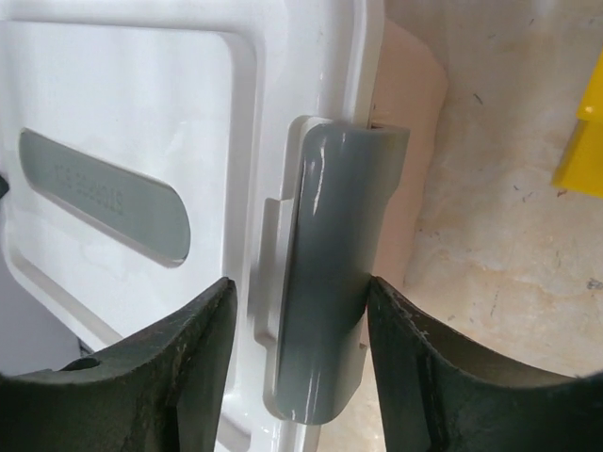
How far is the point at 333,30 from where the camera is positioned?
109 mm

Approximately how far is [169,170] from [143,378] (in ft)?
0.37

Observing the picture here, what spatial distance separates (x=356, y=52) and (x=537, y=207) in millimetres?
163

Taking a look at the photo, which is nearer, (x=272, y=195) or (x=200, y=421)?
(x=200, y=421)

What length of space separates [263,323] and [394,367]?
0.06 m

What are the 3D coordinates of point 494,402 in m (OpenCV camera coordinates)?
(0.022, 0.021, 0.046)

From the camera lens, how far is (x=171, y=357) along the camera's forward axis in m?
0.08

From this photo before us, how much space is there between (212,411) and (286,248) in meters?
0.05

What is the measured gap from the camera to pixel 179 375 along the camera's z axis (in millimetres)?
80

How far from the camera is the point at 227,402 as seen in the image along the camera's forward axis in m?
0.17

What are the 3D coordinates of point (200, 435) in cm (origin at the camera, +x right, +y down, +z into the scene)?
(-2.3, 4.9, 9.4)

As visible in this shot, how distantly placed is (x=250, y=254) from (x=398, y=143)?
6.4cm

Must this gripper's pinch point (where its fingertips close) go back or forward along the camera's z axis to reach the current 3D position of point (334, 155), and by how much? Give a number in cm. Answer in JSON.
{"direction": "back", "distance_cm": 3.5}

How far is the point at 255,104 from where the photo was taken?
13.3 cm

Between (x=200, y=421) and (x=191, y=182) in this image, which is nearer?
(x=200, y=421)

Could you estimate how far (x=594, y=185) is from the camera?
0.19 metres

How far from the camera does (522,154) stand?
0.719 ft

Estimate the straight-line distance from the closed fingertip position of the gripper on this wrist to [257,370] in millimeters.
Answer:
37

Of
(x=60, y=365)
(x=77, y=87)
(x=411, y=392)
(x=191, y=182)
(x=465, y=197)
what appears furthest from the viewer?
(x=60, y=365)

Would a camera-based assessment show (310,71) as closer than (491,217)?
Yes

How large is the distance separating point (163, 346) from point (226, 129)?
8.0 cm

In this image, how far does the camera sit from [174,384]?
0.253 ft

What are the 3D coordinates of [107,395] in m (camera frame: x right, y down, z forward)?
(-0.025, 0.022, 0.052)

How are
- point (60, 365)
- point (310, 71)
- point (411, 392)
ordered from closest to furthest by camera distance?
point (411, 392) < point (310, 71) < point (60, 365)

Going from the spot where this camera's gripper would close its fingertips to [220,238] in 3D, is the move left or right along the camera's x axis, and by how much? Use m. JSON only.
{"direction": "left", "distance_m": 0.031}

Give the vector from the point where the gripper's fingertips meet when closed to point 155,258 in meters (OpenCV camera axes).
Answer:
(-0.066, -0.007, 0.038)

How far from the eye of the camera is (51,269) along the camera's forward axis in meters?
0.27
